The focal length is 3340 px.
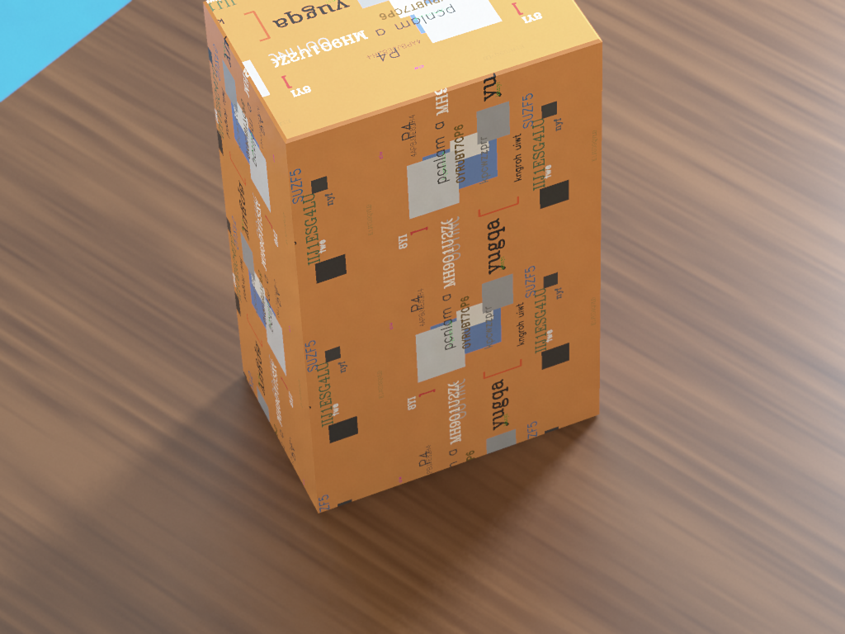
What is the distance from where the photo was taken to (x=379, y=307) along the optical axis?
95.9 cm

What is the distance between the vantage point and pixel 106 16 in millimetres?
2394

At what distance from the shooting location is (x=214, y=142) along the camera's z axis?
112.5cm

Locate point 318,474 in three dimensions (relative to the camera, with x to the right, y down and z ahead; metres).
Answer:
(-0.031, 0.047, 1.000)

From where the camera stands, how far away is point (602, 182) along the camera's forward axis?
110.5 centimetres

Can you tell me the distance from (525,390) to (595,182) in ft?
0.272

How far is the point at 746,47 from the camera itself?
1.148m

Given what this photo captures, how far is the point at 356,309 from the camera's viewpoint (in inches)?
37.62

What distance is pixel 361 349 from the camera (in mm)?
968

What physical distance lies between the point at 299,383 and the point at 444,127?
0.102 m

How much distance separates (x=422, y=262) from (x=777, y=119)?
0.701 ft

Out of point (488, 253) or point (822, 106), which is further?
point (822, 106)

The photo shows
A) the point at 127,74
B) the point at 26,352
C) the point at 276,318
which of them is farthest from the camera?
the point at 127,74

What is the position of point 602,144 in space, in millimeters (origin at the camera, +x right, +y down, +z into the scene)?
(60, -58, 1118)

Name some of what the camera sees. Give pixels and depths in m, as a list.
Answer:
- box (411, 226): 0.941 m

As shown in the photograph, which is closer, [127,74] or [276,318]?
[276,318]

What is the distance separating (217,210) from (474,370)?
0.145 m

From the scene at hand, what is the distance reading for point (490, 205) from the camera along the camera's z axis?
0.948 metres
